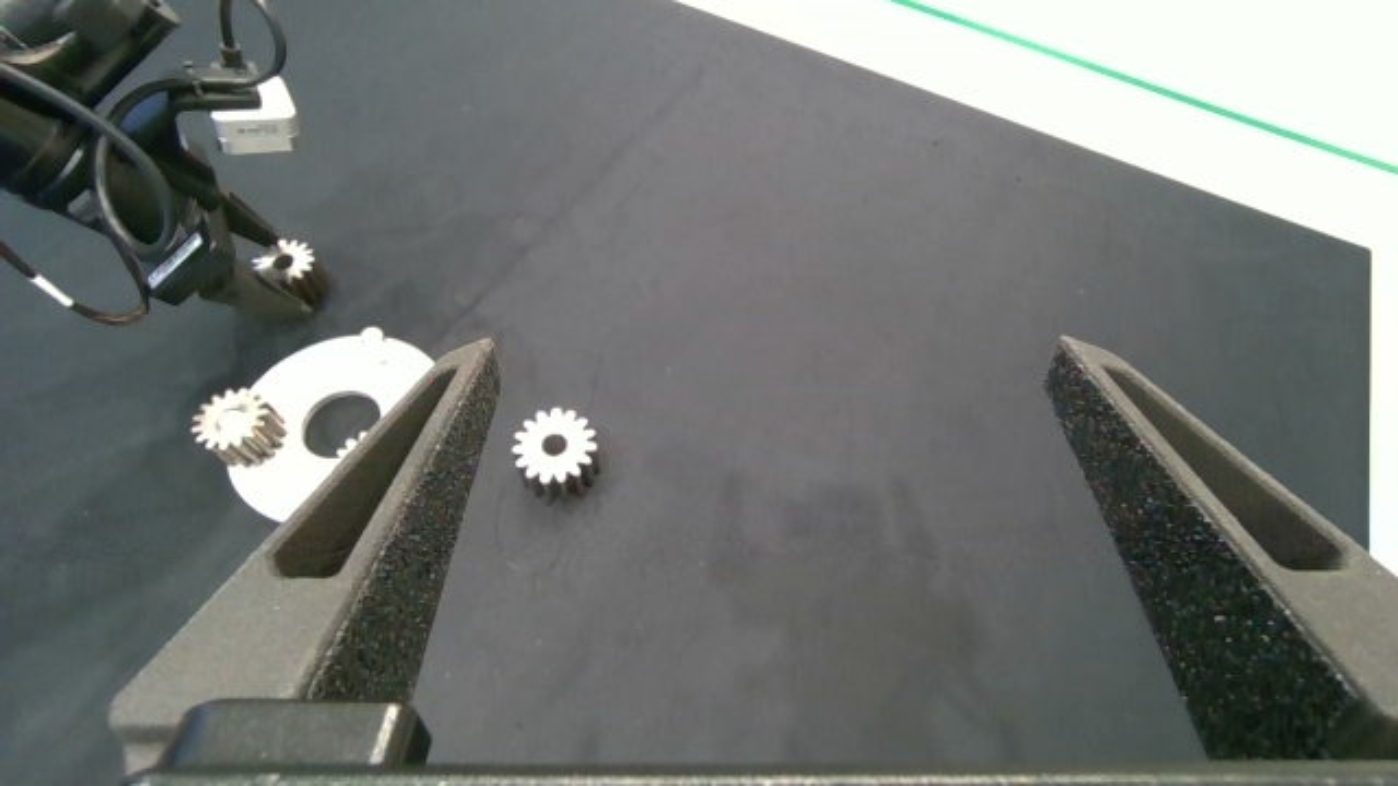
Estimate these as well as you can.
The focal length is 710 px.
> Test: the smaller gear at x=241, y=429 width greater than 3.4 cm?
Yes.
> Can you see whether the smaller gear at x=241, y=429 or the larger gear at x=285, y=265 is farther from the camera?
The larger gear is farther.
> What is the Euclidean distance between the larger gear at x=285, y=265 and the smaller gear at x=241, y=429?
Roughly 13.9 cm in a straight line.
